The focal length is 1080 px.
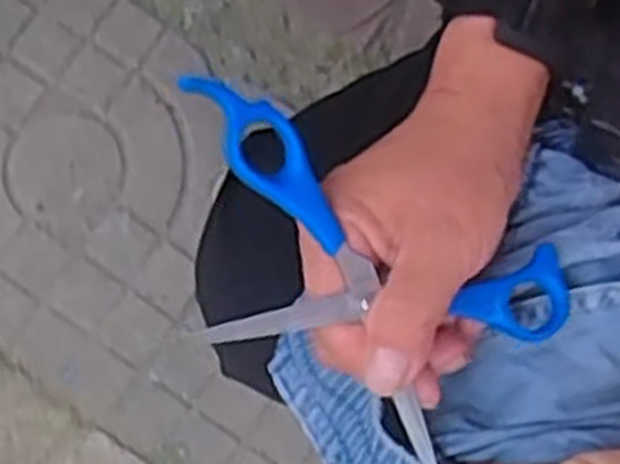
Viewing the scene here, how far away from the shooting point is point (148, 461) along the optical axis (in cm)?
87.1

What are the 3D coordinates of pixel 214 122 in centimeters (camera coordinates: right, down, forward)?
(-7.9, -9.1, 90.8)

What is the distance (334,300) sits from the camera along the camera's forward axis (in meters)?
0.38

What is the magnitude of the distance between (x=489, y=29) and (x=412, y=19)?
0.51m

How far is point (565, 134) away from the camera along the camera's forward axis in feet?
1.47

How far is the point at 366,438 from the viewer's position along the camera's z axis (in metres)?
0.40

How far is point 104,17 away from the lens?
922mm

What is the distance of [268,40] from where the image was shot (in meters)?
0.91

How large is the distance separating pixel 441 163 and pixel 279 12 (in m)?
0.56

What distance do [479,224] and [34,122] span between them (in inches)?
23.77

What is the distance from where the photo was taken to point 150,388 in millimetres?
881

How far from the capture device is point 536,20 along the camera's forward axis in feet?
1.30

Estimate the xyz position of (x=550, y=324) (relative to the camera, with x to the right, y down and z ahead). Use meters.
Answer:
(0.090, 0.034, 0.397)

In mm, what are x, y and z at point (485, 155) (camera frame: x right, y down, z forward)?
(62, -27, 383)

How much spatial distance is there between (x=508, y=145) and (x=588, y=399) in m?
0.10

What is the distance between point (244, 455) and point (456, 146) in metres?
0.54

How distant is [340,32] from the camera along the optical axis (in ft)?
2.98
